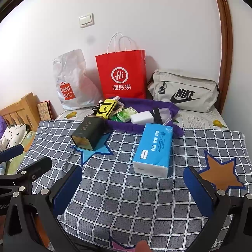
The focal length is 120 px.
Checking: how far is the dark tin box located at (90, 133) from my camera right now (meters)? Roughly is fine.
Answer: 0.37 m.
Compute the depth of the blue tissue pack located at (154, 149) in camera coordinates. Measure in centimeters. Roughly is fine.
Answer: Looks like 29 cm.
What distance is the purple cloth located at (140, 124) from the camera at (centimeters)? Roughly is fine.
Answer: The purple cloth located at (140, 124) sits about 44 cm away.
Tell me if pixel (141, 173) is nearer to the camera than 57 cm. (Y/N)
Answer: Y
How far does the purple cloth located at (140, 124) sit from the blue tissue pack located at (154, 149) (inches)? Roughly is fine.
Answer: roughly 7 in
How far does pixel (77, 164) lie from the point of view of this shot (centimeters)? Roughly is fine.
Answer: About 35 cm.
